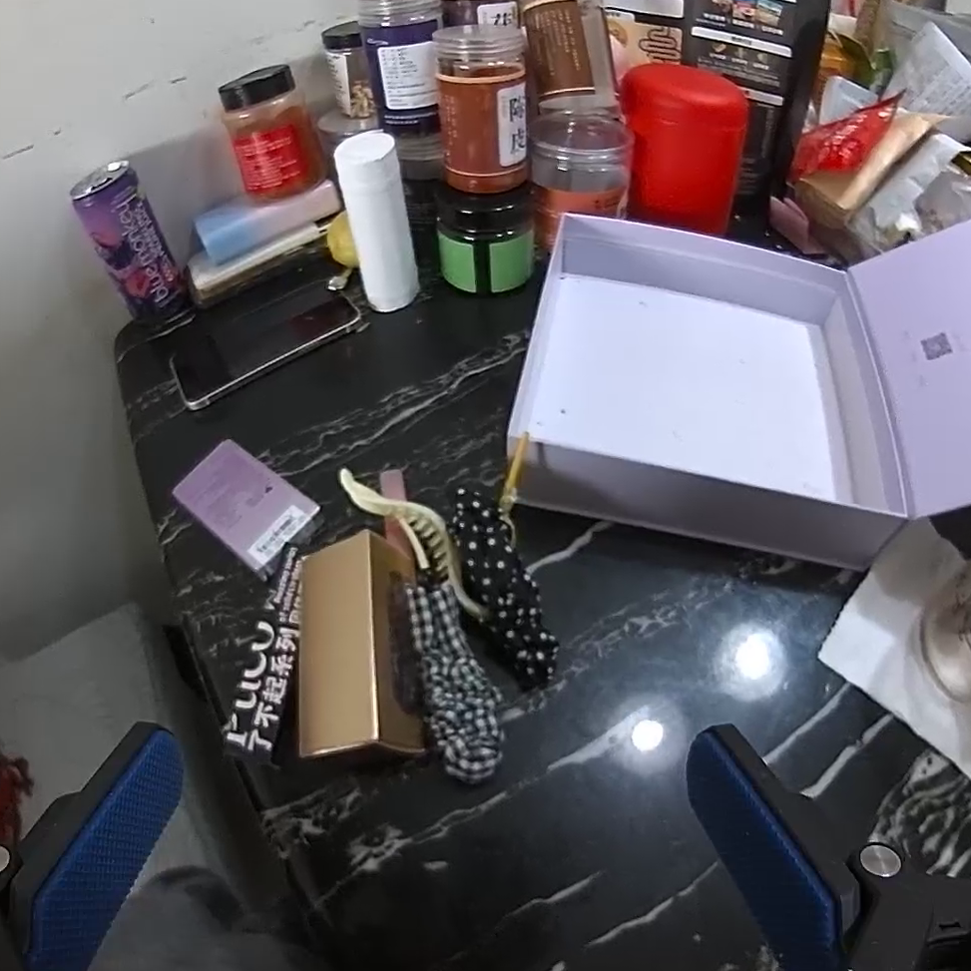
Input: To make space for a caption beside the phone, away from the red canister, should the image be padded on the left or right edge?
Output: Left.
Input: Sweeping across the picture rightward, which of the phone or the red canister gets touched last?
Output: The red canister.
Input: Assuming grippers parked at each side edge of the image and the closer one picks things up, will the right gripper pick up the black PUCO strip?
Output: No.
Input: Would the black PUCO strip be in the half of this photo touching the neighbouring image if the neighbour went on the left?
Output: Yes.
